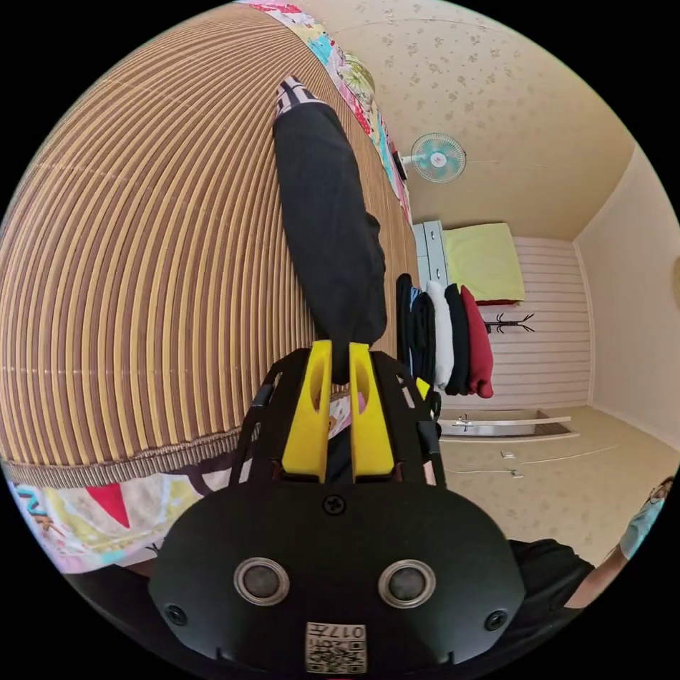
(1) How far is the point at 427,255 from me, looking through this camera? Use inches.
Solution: 86.0in
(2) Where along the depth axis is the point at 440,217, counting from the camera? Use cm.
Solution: 213.2cm
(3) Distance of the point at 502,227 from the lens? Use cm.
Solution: 186.9cm
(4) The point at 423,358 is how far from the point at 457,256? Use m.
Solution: 2.193m
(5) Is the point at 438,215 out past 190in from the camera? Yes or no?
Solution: no
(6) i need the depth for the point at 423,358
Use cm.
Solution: 68.0cm
